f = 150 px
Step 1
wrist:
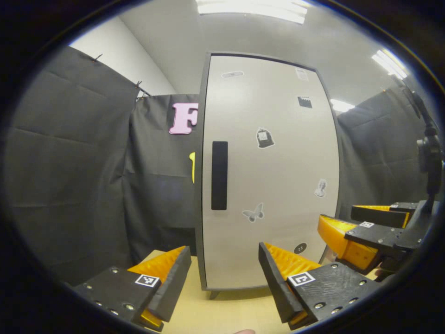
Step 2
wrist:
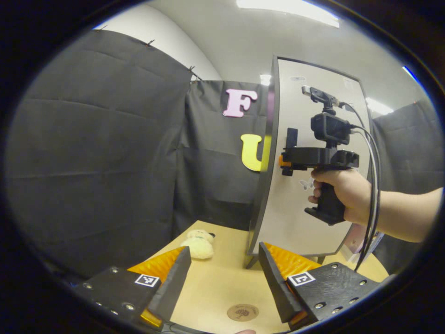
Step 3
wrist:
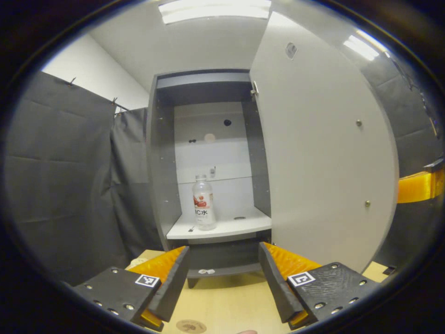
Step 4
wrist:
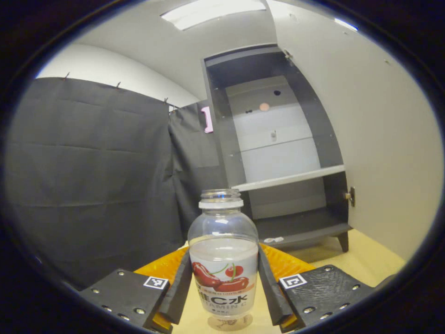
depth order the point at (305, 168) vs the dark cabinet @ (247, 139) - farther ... The dark cabinet @ (247, 139)
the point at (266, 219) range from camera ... 63 centimetres
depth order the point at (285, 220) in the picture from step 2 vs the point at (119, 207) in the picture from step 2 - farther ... The point at (119, 207) in the picture from step 2
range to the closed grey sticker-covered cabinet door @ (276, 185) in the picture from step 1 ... 32 centimetres
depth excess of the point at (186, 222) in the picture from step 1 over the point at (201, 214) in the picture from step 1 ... 49 centimetres
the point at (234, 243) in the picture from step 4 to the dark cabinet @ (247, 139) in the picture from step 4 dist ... 68 centimetres
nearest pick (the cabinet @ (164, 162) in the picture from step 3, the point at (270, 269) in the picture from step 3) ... The point at (270, 269) in the picture from step 3
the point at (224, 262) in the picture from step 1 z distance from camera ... 30 centimetres
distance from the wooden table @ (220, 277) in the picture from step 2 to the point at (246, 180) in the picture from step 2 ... 73 centimetres
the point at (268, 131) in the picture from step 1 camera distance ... 33 centimetres
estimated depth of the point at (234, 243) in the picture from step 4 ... 10 centimetres
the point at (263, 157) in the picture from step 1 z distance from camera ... 32 centimetres
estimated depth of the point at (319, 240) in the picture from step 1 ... 31 centimetres
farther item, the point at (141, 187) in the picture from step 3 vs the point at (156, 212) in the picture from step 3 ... The point at (141, 187) in the picture from step 3
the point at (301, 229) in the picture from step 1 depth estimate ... 31 centimetres
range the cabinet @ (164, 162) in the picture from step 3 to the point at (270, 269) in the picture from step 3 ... 53 centimetres
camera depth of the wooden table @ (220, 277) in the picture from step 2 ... 43 centimetres
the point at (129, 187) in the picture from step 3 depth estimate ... 80 centimetres
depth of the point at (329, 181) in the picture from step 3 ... 19 centimetres
